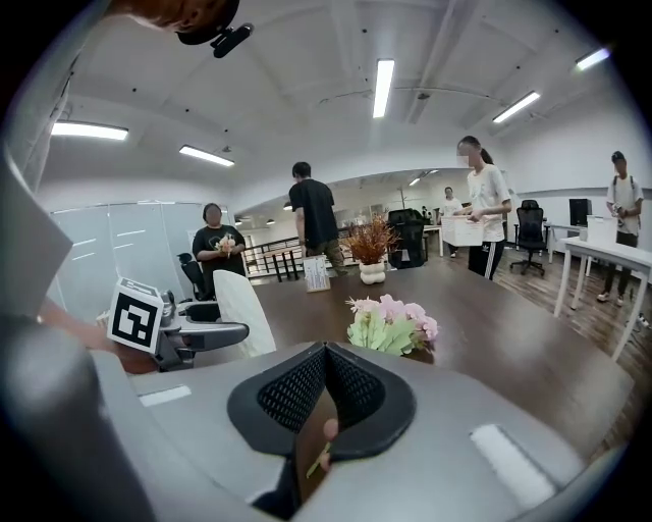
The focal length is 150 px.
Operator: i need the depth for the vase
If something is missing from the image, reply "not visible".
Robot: 22 centimeters
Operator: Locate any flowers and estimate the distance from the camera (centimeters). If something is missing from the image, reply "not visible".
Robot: column 392, row 327, 20 centimeters
